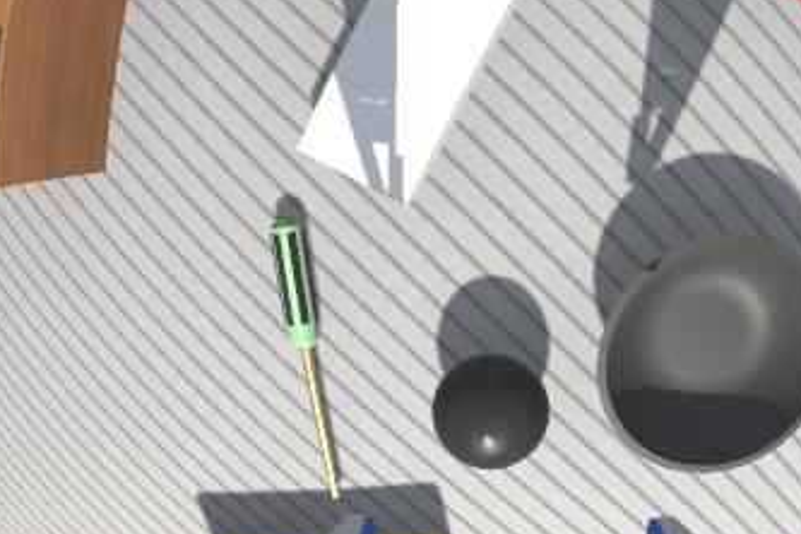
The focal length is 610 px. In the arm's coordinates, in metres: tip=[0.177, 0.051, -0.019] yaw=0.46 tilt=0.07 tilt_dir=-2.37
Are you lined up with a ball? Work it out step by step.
Ball: at (491, 410)
Spot straight below the gripper: (516, 430)
Error right in the picture ≈ -0.008 m
Error up in the picture ≈ 0.006 m
Picture right, in the arm's axes = (cos(yaw), sin(yaw)) = (cos(0.46), sin(0.46)) = (0.896, 0.444)
Picture up, in the arm's axes = (-sin(yaw), cos(yaw)) = (-0.444, 0.896)
Move = error right × picture right + error up × picture up = -0.008 × (0.896, 0.444) + 0.006 × (-0.444, 0.896) = (-0.010, 0.002) m
Target = tip + move = (0.177, 0.051) + (-0.010, 0.002) = (0.167, 0.053) m
Distance to move = √((-0.010)² + 0.002²) = 0.010 m
Lined up (within 0.02 m)? 0.010 < 0.02, so yes
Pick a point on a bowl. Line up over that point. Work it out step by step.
Bowl: at (715, 354)
Spot straight below the gripper: (516, 430)
Error right in the picture ≈ 0.071 m
Error up in the picture ≈ 0.015 m
Picture right, in the arm's axes = (cos(yaw), sin(yaw)) = (cos(0.46), sin(0.46)) = (0.896, 0.444)
Picture up, in the arm's axes = (-sin(yaw), cos(yaw)) = (-0.444, 0.896)
Move = error right × picture right + error up × picture up = 0.071 × (0.896, 0.444) + 0.015 × (-0.444, 0.896) = (0.057, 0.045) m
Target = tip + move = (0.177, 0.051) + (0.057, 0.045) = (0.234, 0.096) m
Distance to move = √(0.057² + 0.045²) = 0.073 m
Lined up before the move (within 0.02 m)? 0.073 ≥ 0.02, so no
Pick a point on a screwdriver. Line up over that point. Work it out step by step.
Screwdriver: at (301, 318)
Spot straight below the gripper: (516, 430)
Error right in the picture ≈ -0.077 m
Error up in the picture ≈ 0.024 m
Picture right, in the arm's axes = (cos(yaw), sin(yaw)) = (cos(0.46), sin(0.46)) = (0.896, 0.444)
Picture up, in the arm's axes = (-sin(yaw), cos(yaw)) = (-0.444, 0.896)
Move = error right × picture right + error up × picture up = -0.077 × (0.896, 0.444) + 0.024 × (-0.444, 0.896) = (-0.080, -0.013) m
Target = tip + move = (0.177, 0.051) + (-0.080, -0.013) = (0.097, 0.038) m
Distance to move = √((-0.080)² + (-0.013)²) = 0.081 m
Lined up before the move (within 0.02 m)? 0.081 ≥ 0.02, so no
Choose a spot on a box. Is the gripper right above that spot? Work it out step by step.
Box: at (407, 70)
Spot straight below the gripper: (516, 430)
Error right in the picture ≈ -0.038 m
Error up in the picture ≈ 0.108 m
Picture right, in the arm's axes = (cos(yaw), sin(yaw)) = (cos(0.46), sin(0.46)) = (0.896, 0.444)
Picture up, in the arm's axes = (-sin(yaw), cos(yaw)) = (-0.444, 0.896)
Move = error right × picture right + error up × picture up = -0.038 × (0.896, 0.444) + 0.108 × (-0.444, 0.896) = (-0.082, 0.080) m
Target = tip + move = (0.177, 0.051) + (-0.082, 0.080) = (0.095, 0.131) m
Distance to move = √((-0.082)² + 0.080²) = 0.115 m
Lined up (within 0.02 m)? 0.115 ≥ 0.02, so no
